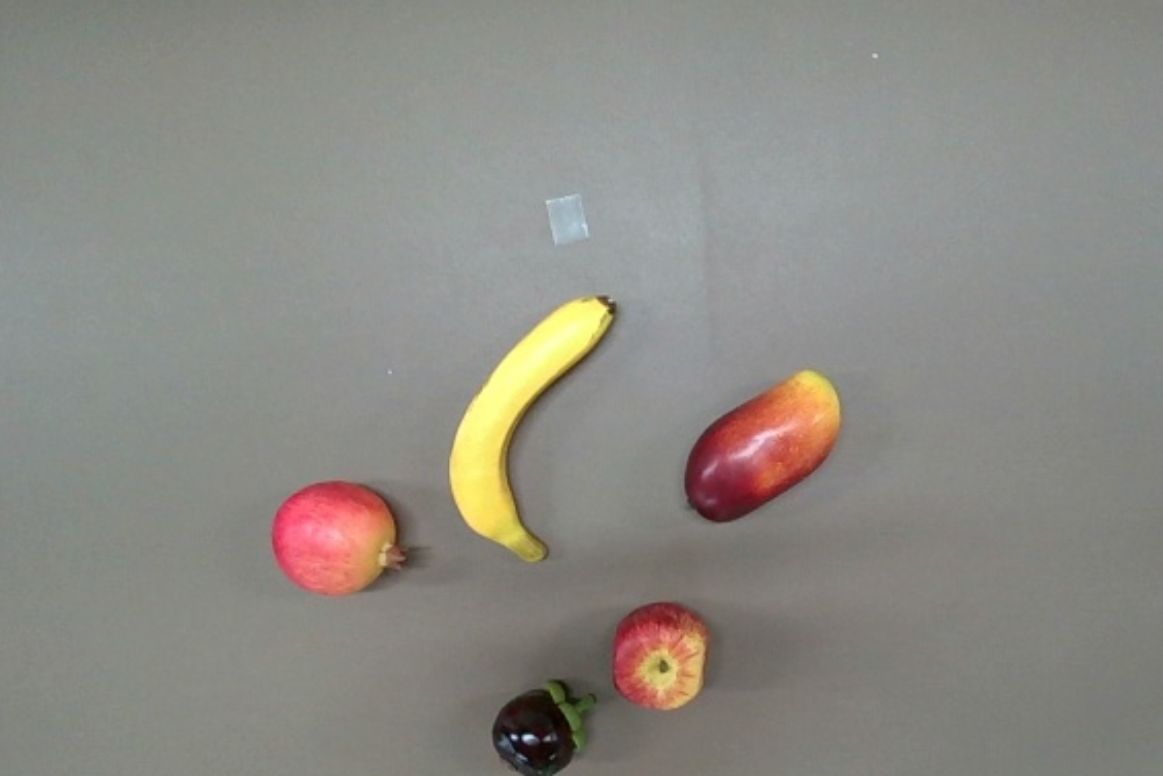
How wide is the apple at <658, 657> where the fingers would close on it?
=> ~2.4 inches
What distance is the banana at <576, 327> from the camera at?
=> ~20.5 inches
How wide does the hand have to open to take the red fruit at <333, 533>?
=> ~3.0 inches
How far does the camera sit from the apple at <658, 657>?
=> ~20.8 inches
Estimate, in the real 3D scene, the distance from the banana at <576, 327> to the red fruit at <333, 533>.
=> ~8.1 inches
